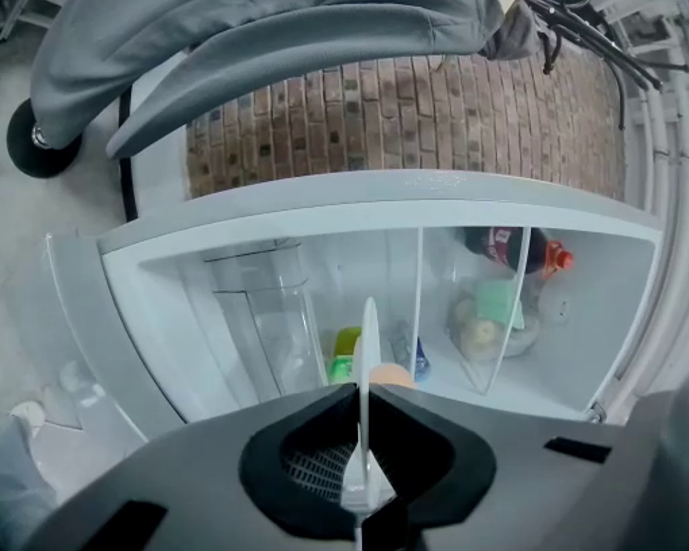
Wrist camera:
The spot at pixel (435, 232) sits 21.3 in from the camera.
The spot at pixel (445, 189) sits 4.8 in from the camera.
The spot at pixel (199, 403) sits 8.4 in from the camera.
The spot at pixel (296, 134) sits 22.5 in from the camera.
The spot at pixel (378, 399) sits 3.3 in from the camera.
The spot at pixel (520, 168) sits 22.1 in from the camera.
